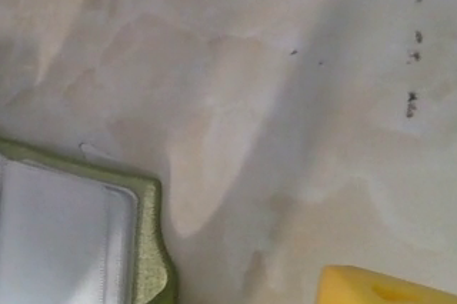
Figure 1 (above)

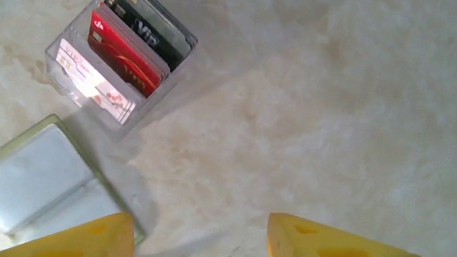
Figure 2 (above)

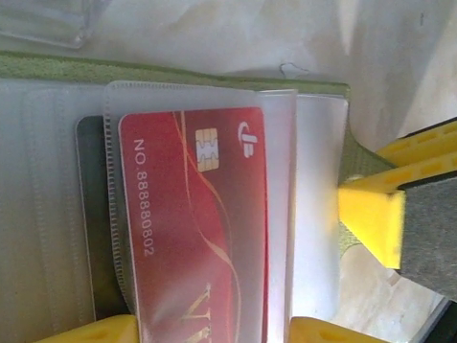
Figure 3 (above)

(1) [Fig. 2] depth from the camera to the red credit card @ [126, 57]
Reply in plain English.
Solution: Close to 28.3 centimetres.
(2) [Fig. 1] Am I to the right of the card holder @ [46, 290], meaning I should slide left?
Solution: yes
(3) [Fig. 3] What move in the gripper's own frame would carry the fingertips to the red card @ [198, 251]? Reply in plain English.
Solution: 0.4 centimetres left, 1.8 centimetres up and 1.1 centimetres forward.
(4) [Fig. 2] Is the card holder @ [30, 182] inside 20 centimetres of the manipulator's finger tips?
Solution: no
